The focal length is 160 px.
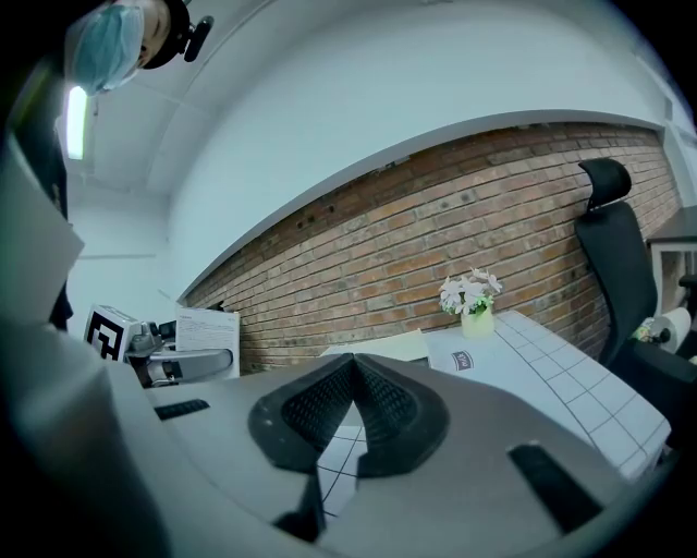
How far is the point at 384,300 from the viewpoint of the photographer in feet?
2.18

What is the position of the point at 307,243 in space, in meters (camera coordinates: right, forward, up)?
(-0.214, 0.804, 0.165)

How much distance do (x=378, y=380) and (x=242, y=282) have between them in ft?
4.18

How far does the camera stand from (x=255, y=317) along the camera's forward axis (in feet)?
3.39

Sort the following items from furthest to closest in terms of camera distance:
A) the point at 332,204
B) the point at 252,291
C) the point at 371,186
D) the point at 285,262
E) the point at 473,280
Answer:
1. the point at 252,291
2. the point at 285,262
3. the point at 332,204
4. the point at 371,186
5. the point at 473,280

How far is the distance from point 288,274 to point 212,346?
28.69 inches

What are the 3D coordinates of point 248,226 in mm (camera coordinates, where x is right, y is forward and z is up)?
(-549, 791, 272)

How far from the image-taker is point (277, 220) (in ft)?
2.62

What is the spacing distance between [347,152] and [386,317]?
2.219ft

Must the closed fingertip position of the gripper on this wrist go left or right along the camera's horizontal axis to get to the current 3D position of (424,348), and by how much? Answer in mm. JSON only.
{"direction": "right", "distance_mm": 186}

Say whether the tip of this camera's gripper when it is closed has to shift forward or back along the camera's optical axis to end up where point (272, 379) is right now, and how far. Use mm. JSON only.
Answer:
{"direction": "back", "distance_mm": 36}

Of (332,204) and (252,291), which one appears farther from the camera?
(252,291)

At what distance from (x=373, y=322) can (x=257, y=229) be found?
76.1cm

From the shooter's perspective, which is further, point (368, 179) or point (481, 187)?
point (368, 179)

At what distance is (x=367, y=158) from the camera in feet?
1.71

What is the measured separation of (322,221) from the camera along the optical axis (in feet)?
2.49

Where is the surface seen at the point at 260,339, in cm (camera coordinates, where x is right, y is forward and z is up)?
(-62.7, 103.2, -44.3)

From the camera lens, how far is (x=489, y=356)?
1.016 feet

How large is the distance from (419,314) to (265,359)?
3.544ft

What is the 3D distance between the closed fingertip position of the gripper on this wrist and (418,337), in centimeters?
39.1

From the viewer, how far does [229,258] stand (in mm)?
1138

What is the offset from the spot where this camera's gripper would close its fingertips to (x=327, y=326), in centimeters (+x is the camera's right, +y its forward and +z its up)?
(-10.6, 68.3, -19.5)

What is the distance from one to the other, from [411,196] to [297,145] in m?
0.57

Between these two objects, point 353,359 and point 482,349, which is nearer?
point 353,359

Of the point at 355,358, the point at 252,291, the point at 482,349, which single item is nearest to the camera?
the point at 355,358

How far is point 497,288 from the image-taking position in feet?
1.27

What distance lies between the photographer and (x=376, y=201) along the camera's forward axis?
0.65m
